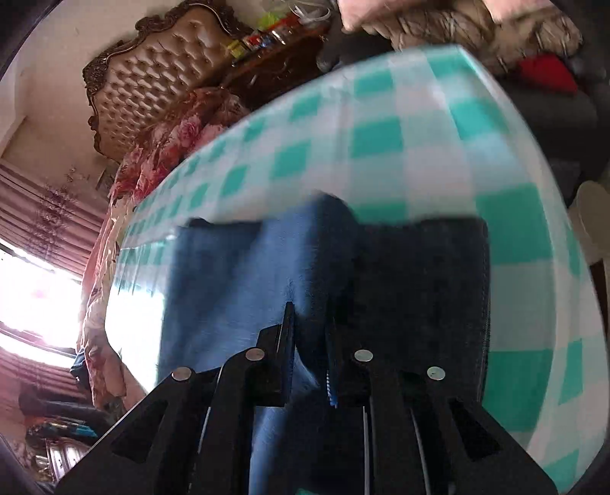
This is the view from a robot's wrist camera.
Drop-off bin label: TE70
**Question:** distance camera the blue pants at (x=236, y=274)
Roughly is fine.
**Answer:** I'd estimate 0.20 meters.

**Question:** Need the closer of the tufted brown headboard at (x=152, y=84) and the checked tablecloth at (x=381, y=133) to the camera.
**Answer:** Pretty sure it's the checked tablecloth.

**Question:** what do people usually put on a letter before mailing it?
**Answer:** a stamp

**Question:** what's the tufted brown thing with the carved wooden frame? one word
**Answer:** headboard

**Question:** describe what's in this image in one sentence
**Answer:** A black gripper is over a piece of folded dark blue fabric on a green and white checked surface, with a bed in a room behind it.

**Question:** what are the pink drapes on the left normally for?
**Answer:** covering a window

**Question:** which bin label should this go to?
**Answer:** TE70

